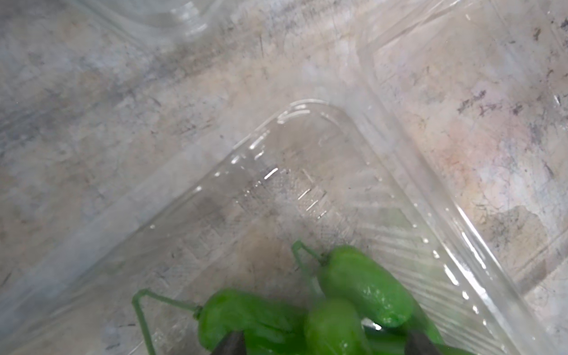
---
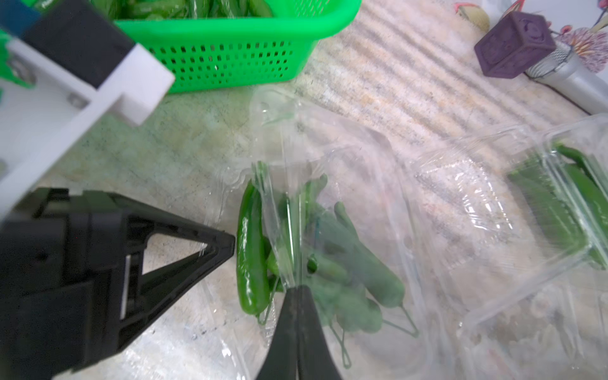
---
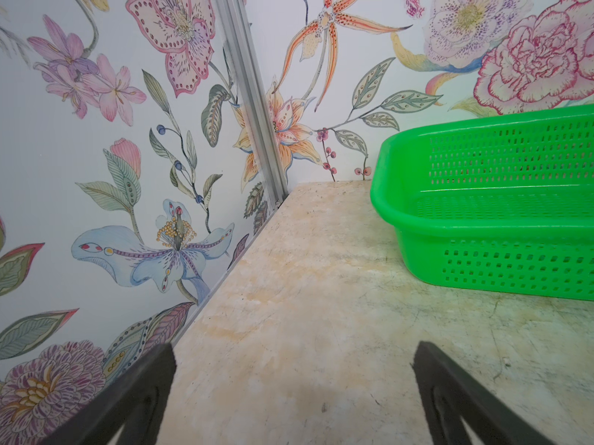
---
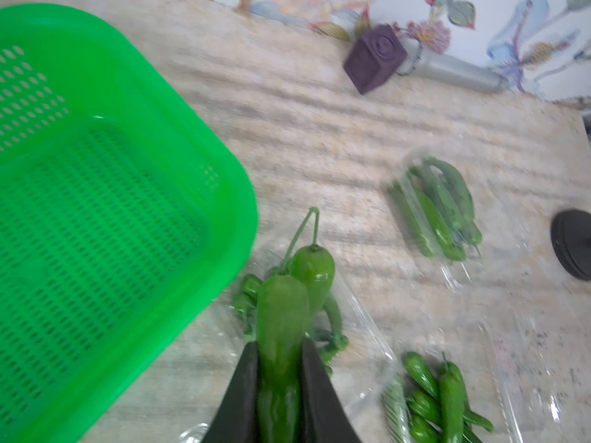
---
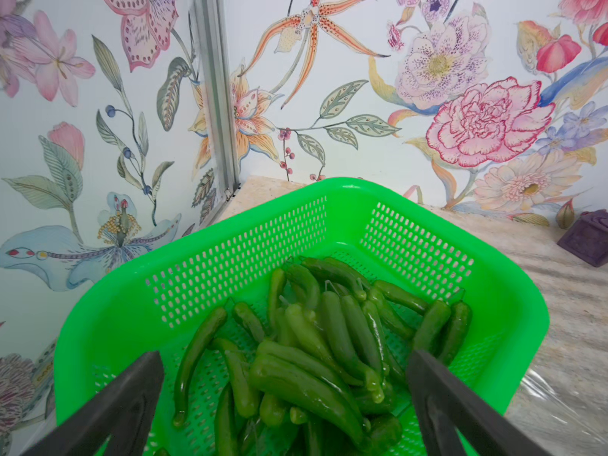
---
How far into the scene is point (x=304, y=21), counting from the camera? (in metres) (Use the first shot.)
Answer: It's about 0.135 m away.
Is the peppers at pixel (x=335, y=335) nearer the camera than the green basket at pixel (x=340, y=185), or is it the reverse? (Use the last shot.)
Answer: The peppers, it seems.
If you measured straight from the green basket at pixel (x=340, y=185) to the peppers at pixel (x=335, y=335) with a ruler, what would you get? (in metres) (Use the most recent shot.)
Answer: It's about 0.203 m.
